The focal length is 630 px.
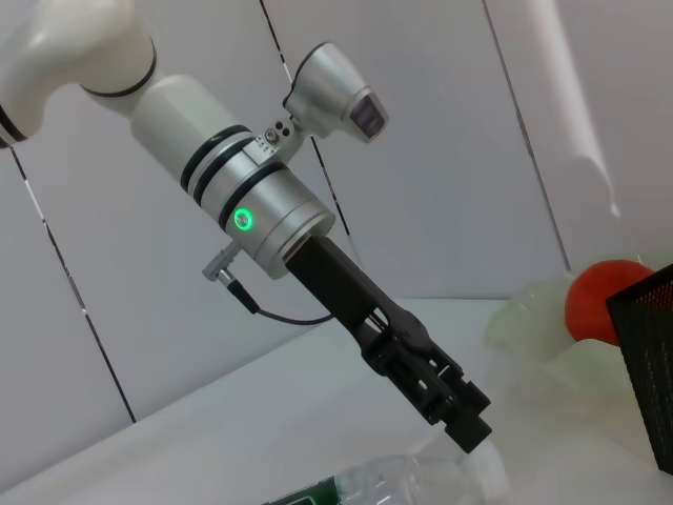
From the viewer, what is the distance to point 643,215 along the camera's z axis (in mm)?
601

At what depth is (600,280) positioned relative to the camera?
21.15 inches

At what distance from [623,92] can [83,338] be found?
0.72 metres

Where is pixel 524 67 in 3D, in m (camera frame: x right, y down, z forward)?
(0.182, -0.188, 0.647)

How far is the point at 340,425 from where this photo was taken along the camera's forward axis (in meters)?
0.60

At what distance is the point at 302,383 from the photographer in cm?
77.4

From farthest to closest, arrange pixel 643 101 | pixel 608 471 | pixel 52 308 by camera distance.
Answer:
1. pixel 52 308
2. pixel 643 101
3. pixel 608 471

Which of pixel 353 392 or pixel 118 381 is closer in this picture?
pixel 353 392

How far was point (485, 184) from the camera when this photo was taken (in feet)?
2.50

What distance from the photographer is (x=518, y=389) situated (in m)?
0.54

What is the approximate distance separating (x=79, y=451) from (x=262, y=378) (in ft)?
0.89

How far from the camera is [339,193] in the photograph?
1.04m

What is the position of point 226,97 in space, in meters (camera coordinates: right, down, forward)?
(-0.174, -0.234, 0.953)

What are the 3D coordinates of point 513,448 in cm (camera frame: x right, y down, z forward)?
(12.0, 13.8, 45.4)

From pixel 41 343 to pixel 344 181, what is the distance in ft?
1.61

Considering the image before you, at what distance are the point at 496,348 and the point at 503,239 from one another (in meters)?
0.23

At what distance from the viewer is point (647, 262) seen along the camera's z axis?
60.3 centimetres

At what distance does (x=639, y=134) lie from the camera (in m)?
0.57

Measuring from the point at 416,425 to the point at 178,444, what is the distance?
0.31m

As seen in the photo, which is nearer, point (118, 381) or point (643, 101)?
point (643, 101)

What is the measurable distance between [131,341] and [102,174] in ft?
0.78

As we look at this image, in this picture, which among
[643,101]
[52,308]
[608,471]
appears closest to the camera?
[608,471]

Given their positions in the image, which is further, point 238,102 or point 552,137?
point 238,102
